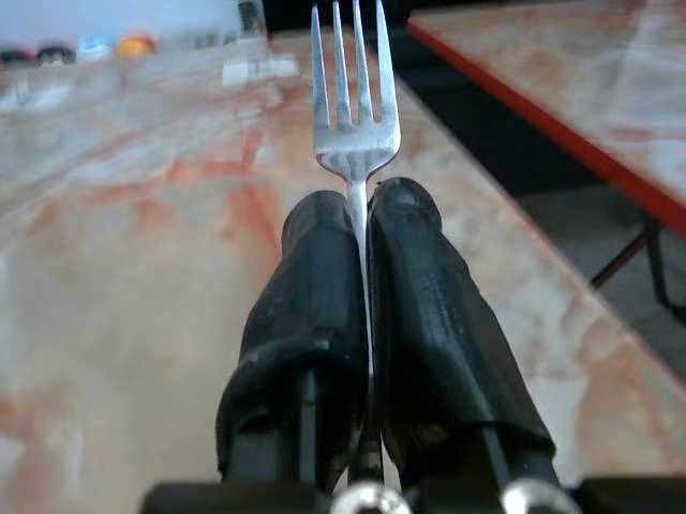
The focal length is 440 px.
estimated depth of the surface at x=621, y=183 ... 0.296 meters
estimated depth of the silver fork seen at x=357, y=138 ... 0.117 meters
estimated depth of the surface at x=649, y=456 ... 0.150 meters
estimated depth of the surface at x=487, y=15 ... 0.734 meters
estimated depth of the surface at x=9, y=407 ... 0.183 meters
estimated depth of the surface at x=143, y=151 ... 0.394 meters
